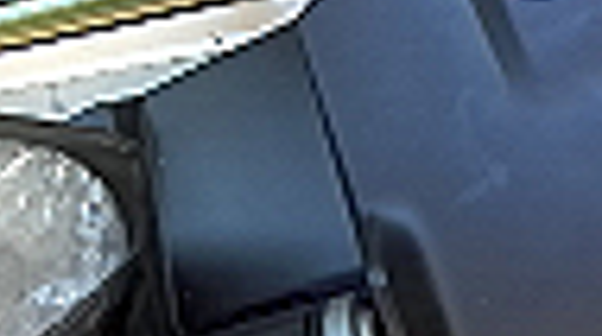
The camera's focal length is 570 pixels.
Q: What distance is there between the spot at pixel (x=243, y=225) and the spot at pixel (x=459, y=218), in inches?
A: About 7.1 inches.
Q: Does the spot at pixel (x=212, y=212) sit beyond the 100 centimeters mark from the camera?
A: No.
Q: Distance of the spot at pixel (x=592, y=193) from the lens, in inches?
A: About 15.1 inches.
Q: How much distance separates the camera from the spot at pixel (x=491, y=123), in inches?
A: About 16.0 inches.
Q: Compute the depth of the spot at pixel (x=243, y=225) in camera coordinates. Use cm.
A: About 48.8 centimeters.
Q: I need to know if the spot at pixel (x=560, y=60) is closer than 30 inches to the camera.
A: Yes.
